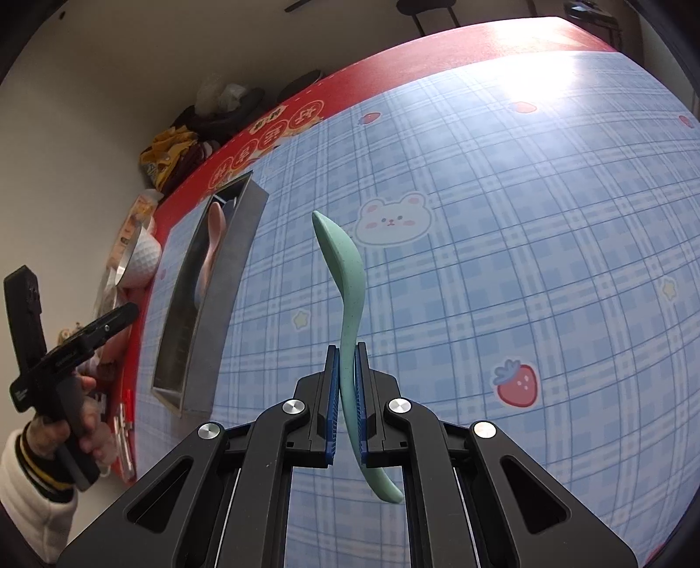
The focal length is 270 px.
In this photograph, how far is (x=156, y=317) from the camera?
0.399m

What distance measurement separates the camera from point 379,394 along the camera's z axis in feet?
0.274

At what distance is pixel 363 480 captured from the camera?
14.4 cm

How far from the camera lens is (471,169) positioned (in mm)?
186

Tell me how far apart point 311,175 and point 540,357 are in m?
0.282

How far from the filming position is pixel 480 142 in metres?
0.190

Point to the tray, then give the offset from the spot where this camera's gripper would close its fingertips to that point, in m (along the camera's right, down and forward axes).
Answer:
[227, 279], offset (-0.125, -0.048, 0.138)

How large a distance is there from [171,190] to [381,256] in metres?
0.887

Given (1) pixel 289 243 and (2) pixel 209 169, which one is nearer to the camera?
(1) pixel 289 243

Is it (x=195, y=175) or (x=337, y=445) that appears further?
(x=195, y=175)

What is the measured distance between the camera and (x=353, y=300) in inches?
4.55

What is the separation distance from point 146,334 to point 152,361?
7.9 centimetres

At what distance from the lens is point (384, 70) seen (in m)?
0.324

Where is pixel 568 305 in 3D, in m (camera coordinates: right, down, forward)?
(0.132, 0.009, 0.119)

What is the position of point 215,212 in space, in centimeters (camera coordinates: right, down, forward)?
(-15.6, -9.4, 29.0)

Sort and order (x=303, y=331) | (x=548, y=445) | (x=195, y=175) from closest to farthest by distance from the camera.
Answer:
(x=548, y=445)
(x=303, y=331)
(x=195, y=175)

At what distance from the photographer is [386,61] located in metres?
0.337

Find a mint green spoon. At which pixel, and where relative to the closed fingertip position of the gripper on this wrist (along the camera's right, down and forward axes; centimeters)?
[345,271], offset (-0.1, -4.5, -1.2)

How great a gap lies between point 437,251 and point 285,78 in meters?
1.234
